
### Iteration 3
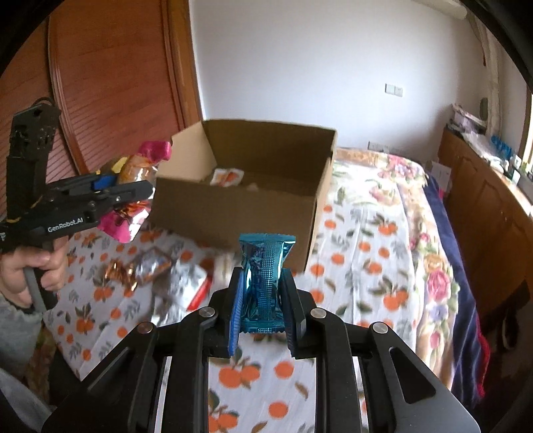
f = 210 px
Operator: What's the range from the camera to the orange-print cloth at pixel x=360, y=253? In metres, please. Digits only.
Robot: 0.280
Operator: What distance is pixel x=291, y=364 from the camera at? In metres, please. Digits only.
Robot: 0.179
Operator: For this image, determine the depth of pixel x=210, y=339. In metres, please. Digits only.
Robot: 0.065

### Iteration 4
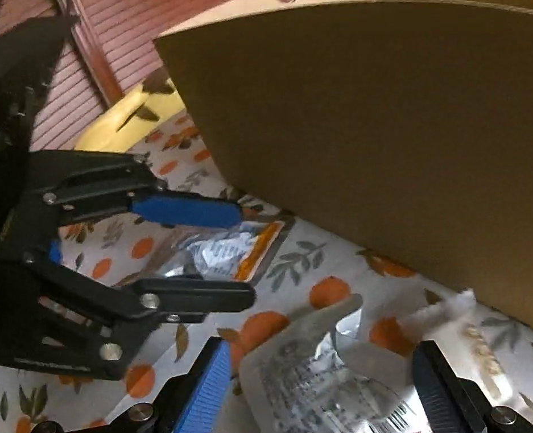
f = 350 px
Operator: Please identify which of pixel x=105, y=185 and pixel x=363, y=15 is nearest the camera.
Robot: pixel x=363, y=15

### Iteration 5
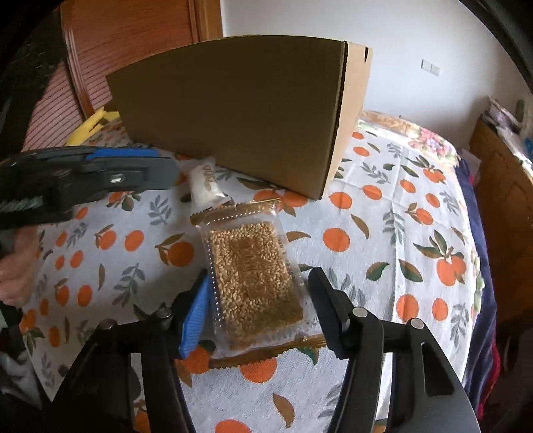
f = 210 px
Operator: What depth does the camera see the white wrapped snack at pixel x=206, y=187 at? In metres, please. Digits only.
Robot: 0.162
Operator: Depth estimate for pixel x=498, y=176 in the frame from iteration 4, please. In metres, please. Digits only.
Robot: 0.083
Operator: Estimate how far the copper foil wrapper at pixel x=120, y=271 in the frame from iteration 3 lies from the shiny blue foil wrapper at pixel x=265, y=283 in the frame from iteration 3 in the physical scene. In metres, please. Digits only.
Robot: 0.268
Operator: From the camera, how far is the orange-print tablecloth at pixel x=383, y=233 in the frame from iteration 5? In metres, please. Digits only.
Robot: 0.142
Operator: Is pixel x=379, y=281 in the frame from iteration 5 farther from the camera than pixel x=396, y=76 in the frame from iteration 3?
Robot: no
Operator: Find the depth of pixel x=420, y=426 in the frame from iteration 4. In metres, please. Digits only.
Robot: 0.093
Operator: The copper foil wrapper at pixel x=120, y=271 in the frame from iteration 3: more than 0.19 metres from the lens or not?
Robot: yes
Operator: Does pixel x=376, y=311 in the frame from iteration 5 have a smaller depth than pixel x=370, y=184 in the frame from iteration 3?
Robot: yes
